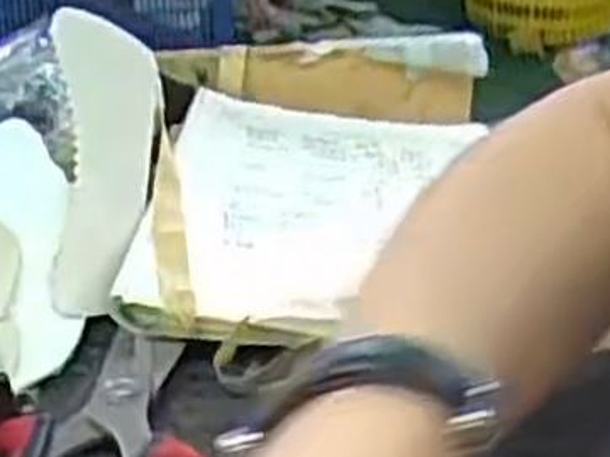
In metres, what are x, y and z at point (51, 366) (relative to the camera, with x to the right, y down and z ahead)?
(-0.088, 0.048, 0.422)

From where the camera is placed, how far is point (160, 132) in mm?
536

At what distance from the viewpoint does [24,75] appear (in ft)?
1.737

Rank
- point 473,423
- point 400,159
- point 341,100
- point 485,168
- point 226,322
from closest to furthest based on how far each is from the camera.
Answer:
point 473,423
point 485,168
point 226,322
point 400,159
point 341,100

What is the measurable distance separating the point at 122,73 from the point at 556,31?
2237mm

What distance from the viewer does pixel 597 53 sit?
9.050 feet

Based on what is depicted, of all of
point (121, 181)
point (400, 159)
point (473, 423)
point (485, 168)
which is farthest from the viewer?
point (400, 159)

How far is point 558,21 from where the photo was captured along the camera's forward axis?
8.610ft

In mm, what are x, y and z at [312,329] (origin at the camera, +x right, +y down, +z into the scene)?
(3, 35, 431)

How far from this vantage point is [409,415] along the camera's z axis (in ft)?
0.835

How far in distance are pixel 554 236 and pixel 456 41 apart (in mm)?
300

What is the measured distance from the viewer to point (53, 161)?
489 mm

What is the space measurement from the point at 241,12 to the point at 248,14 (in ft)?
0.150

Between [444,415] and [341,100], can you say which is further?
[341,100]

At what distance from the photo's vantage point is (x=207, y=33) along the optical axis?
9.154 ft

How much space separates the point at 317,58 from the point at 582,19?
217.0 centimetres

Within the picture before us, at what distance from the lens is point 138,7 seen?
2.398 m

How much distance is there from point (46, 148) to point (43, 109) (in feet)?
0.098

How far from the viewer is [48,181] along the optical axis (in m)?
0.474

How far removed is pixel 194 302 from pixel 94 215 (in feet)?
0.194

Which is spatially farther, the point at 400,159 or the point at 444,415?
the point at 400,159

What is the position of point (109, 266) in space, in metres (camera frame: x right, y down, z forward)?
(-0.072, 0.014, 0.450)
